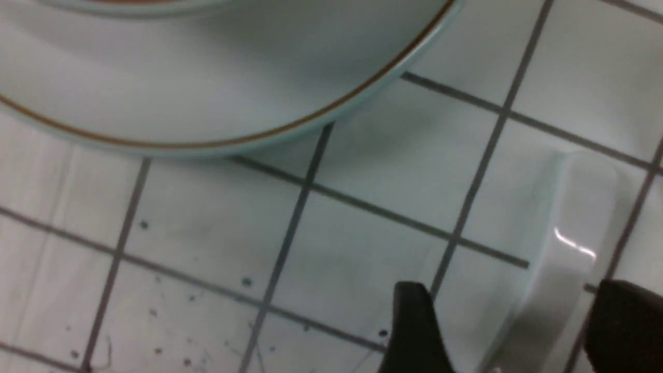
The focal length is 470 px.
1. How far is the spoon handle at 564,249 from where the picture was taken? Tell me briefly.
The spoon handle at 564,249 sits about 159 millimeters away.
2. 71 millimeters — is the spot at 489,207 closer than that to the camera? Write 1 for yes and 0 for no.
0
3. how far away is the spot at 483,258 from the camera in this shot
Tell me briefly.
159 millimeters, roughly.
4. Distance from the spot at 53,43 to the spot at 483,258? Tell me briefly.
147 millimeters
